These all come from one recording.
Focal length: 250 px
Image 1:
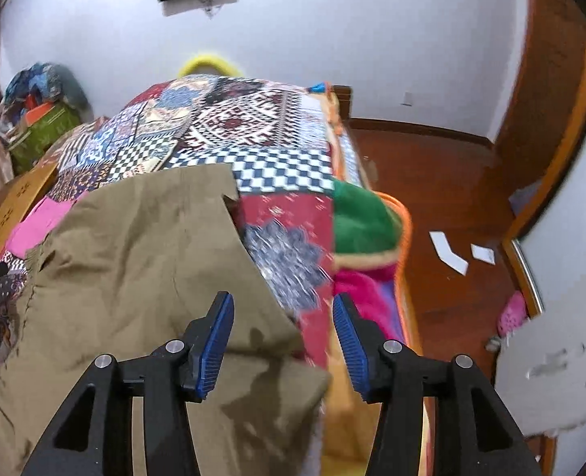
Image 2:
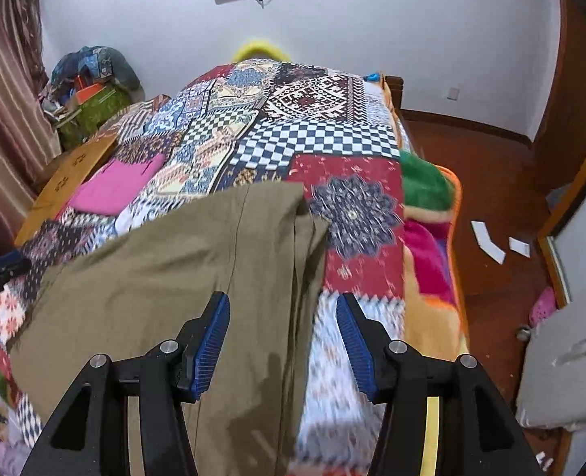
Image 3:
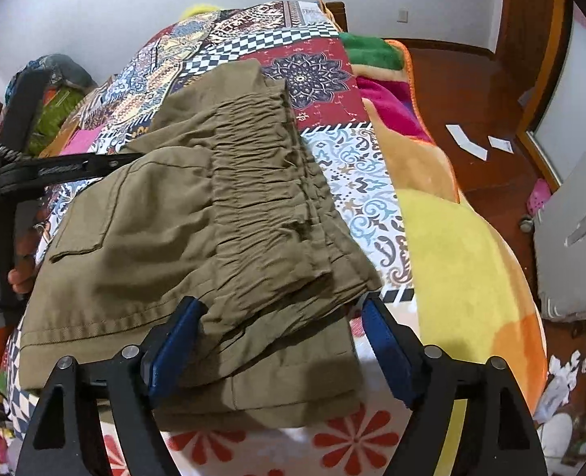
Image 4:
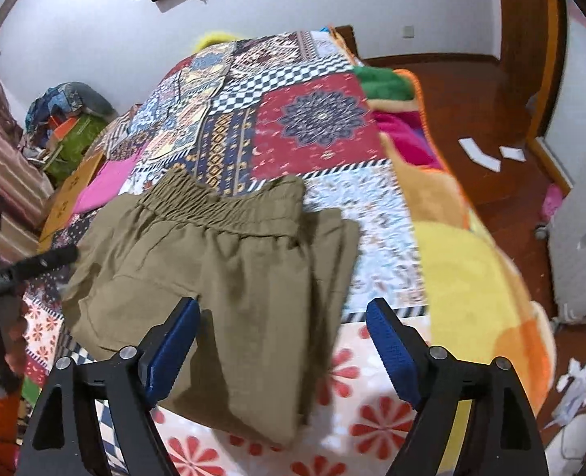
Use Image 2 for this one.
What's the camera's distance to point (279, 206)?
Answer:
25 cm
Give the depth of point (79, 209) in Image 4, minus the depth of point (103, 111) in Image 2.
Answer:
-68 cm
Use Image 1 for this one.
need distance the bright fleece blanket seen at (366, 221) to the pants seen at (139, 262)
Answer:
26 cm
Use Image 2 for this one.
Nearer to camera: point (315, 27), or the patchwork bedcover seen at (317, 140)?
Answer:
the patchwork bedcover seen at (317, 140)
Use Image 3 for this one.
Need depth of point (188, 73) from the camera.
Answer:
30 cm
